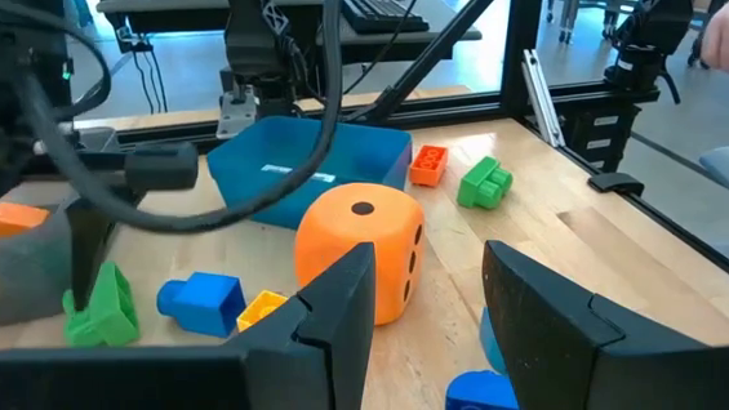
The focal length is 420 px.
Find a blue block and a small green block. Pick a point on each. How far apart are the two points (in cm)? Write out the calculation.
Blue block: pixel (204, 301), depth ~ 29.4 cm
Small green block: pixel (488, 179), depth ~ 45.0 cm
Gap in the image plane ~ 25.3 cm
Depth gap = 45.0 - 29.4 = 15.6 cm
Total distance = sqrt(gap in the image plane**2 + depth gap**2) = sqrt(25.3**2 + 15.6**2) = 29.7 cm
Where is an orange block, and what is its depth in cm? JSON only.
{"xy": [427, 166], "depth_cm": 48.5}
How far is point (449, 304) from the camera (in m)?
0.33
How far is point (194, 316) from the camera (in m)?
0.30
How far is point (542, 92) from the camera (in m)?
0.60
